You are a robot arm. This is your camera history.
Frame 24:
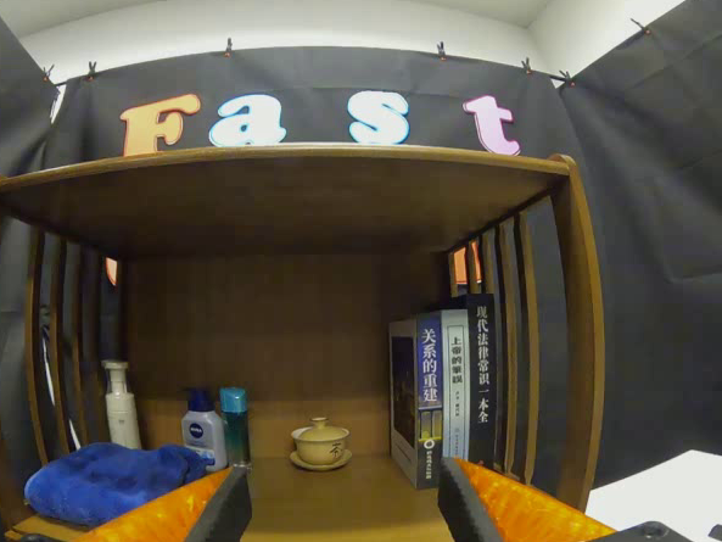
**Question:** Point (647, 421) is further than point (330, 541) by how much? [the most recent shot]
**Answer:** 49.6 centimeters

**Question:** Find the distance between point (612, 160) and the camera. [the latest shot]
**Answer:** 96.7 centimeters

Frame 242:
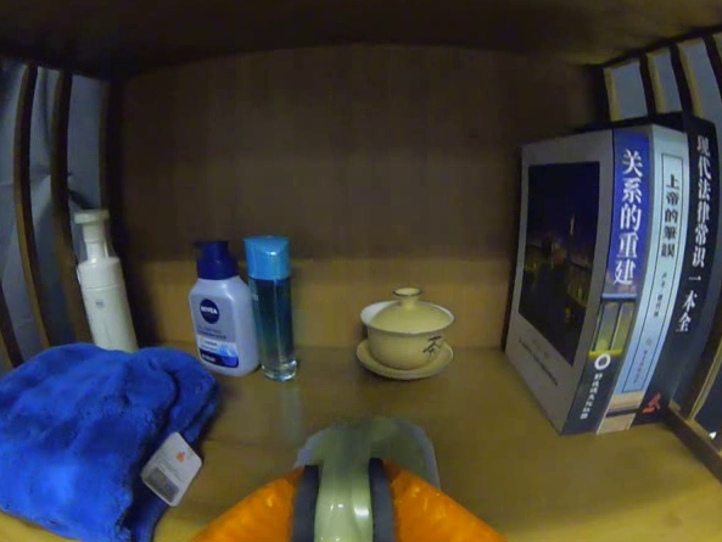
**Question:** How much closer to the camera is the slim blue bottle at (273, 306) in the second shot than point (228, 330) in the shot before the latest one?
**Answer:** 34.7 centimeters

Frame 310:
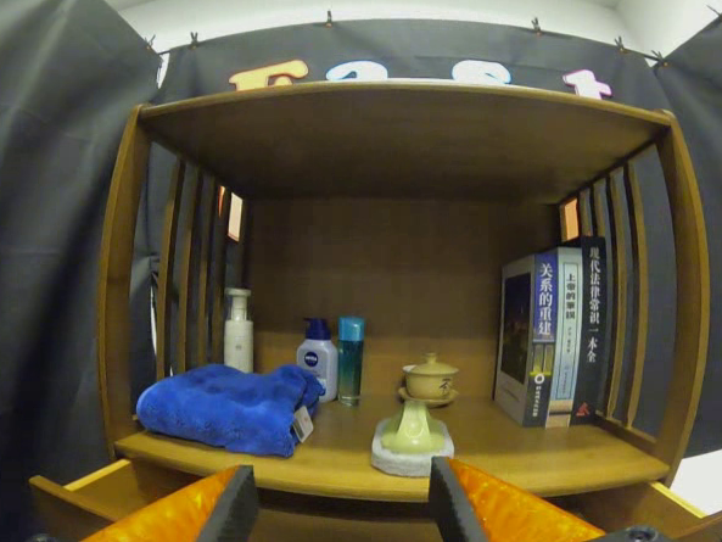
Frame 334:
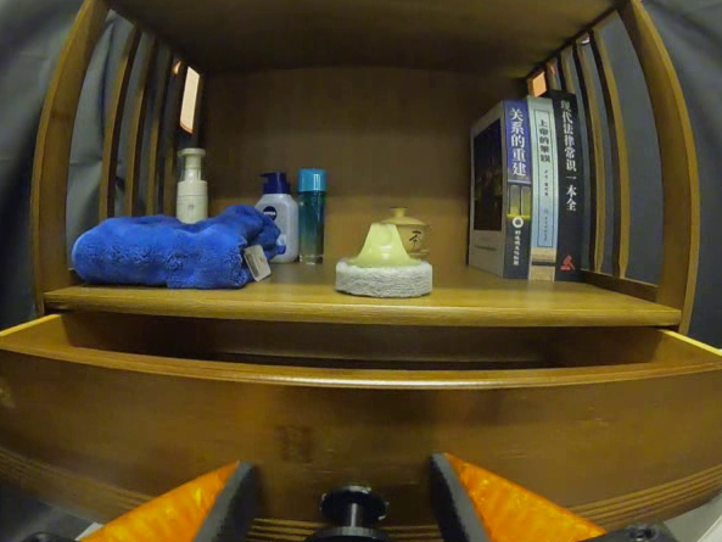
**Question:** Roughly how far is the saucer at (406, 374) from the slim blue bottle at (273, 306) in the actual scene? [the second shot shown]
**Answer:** 13.1 centimeters

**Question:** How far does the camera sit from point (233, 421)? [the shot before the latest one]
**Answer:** 30.8 centimeters

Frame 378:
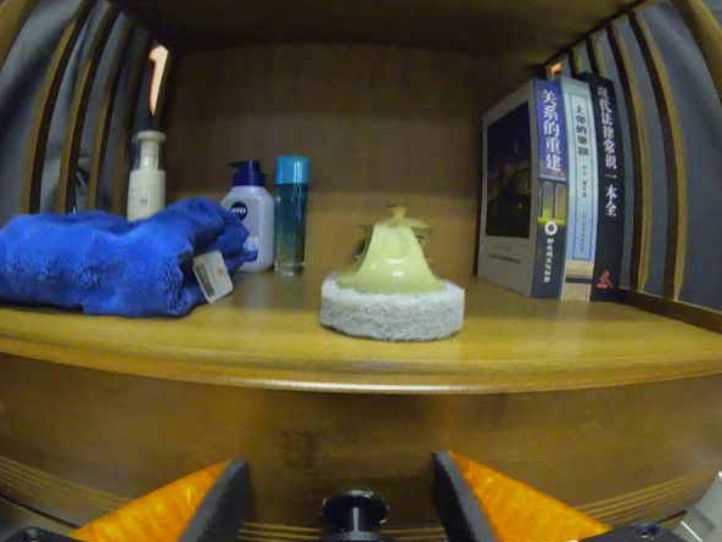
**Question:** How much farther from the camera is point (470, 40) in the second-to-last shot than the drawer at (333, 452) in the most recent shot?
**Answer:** 31.1 centimeters

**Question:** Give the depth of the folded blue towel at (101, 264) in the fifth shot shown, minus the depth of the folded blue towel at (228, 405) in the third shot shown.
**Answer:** -14.6 centimeters

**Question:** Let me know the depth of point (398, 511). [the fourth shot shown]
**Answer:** 13.8 centimeters

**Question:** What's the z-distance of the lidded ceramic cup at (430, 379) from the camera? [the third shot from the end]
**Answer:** 45.4 centimeters

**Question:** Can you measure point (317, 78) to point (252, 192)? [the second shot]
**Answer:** 14.5 centimeters

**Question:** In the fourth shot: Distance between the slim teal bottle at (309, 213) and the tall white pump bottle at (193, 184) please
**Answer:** 16.9 centimeters

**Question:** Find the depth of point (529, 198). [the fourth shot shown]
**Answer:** 41.5 centimeters

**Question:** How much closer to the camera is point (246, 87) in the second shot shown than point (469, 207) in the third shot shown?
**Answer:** 23.3 centimeters

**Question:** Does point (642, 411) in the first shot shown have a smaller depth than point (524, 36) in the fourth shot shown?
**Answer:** No

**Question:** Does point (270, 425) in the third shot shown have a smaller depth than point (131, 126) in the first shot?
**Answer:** Yes

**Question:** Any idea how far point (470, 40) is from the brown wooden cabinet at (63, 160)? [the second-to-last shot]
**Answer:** 51.9 centimeters

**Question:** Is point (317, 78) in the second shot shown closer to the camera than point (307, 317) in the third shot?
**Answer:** Yes

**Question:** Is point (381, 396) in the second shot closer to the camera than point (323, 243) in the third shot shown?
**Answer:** Yes

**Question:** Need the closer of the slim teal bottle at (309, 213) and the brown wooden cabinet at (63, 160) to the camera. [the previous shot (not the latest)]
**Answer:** The brown wooden cabinet

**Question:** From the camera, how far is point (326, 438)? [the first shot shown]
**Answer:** 56.2 centimeters

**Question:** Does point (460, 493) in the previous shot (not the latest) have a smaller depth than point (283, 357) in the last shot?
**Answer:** Yes

